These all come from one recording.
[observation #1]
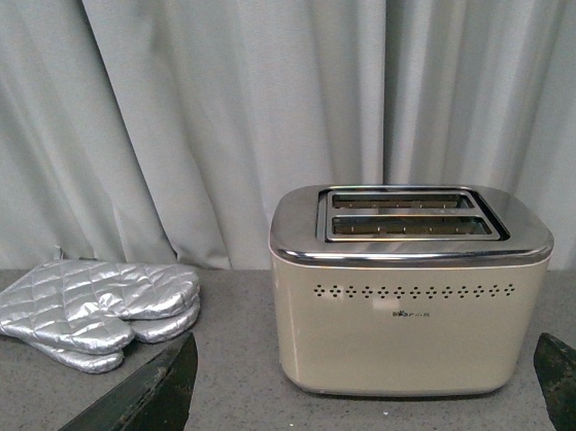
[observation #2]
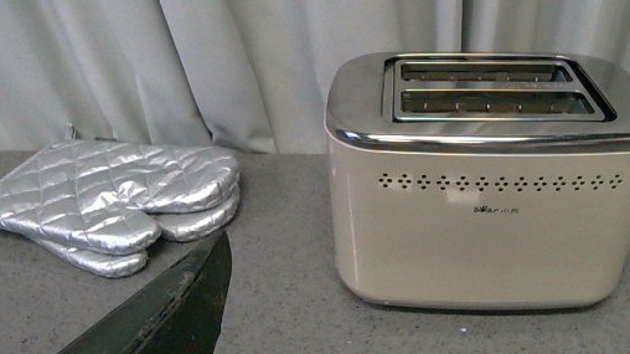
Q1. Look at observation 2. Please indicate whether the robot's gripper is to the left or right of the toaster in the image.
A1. Left.

